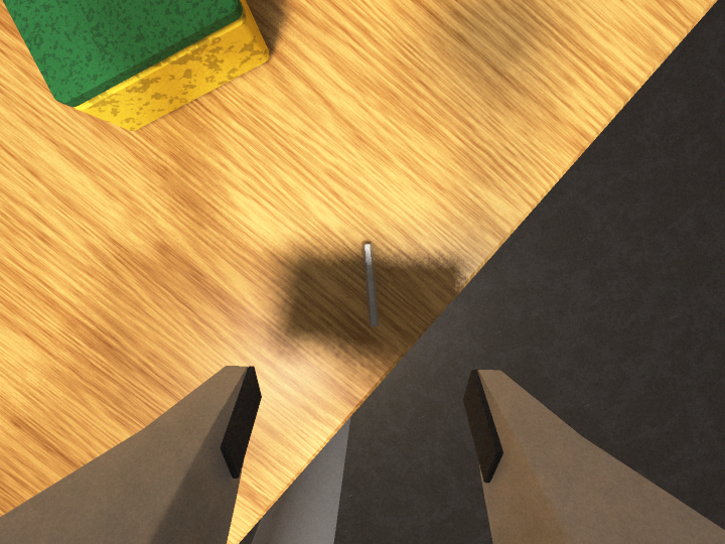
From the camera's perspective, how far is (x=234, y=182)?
0.504 feet

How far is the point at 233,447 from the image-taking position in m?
0.087

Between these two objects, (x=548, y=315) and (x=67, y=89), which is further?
(x=548, y=315)

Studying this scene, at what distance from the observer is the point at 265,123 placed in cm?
15.0

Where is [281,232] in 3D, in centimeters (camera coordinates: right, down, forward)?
(-3.6, -1.7, 15.5)

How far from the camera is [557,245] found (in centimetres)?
90.0

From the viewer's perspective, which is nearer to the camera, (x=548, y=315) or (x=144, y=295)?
(x=144, y=295)

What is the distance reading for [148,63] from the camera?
11.7 cm

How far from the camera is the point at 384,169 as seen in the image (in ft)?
0.494

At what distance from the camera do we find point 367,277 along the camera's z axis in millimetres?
153

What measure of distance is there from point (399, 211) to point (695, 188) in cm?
109.4

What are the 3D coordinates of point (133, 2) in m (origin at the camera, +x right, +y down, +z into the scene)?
(-0.072, -0.085, 0.112)

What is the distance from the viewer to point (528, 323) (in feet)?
3.041

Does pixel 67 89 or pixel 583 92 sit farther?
pixel 583 92

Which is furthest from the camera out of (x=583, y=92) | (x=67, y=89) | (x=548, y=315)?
(x=548, y=315)

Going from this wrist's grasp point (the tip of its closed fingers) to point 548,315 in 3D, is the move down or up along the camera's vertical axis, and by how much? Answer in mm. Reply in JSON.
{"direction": "down", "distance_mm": 81}

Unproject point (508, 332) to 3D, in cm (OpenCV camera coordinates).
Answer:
(38.4, 16.1, 93.2)

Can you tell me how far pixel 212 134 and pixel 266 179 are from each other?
0.029 meters

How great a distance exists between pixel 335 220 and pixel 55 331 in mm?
141

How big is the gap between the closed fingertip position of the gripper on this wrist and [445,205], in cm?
8.4

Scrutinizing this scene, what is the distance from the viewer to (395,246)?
15.4 cm

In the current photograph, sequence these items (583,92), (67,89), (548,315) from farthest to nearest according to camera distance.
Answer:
1. (548,315)
2. (583,92)
3. (67,89)

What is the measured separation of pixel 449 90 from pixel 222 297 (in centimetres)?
13.3

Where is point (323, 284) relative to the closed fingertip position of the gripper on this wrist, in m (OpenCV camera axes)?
(-0.017, -0.028, 0.050)

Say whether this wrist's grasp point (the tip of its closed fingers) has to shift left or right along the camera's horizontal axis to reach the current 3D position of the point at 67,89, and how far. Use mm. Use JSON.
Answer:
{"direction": "left", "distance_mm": 96}

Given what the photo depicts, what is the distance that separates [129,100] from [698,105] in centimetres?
119.5

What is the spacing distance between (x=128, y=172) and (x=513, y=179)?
0.545 feet
